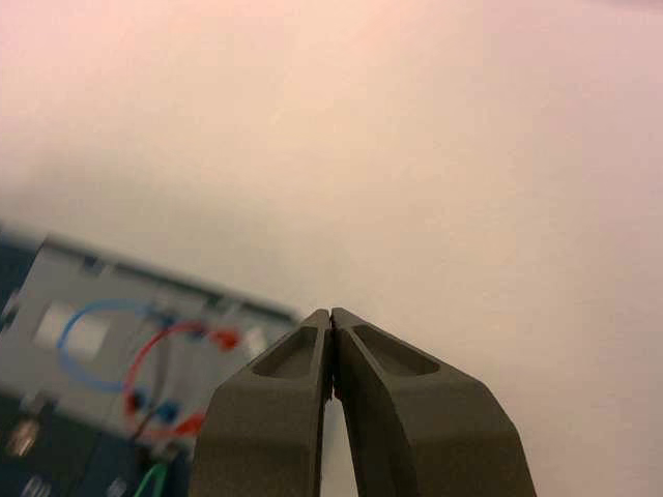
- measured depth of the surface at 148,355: 291 mm
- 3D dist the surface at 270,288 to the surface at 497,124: 267 mm
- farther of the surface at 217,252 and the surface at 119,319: the surface at 217,252
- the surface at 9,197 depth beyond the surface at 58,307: 116 mm
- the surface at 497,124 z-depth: 432 mm
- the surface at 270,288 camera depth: 389 mm
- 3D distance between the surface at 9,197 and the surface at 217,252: 222 mm
